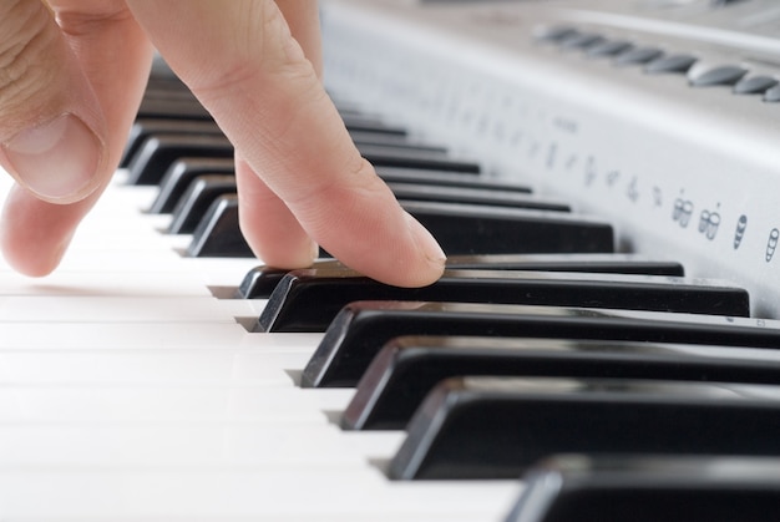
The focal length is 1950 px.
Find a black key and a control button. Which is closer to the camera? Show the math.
Black key: pixel (499, 288), depth ≈ 34.3 cm
Control button: pixel (719, 76), depth ≈ 39.9 cm
Compare the depths: 34.3 < 39.9
Answer: black key
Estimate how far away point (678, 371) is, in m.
0.303
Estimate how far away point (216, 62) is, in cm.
32.1
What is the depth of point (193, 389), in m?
0.308
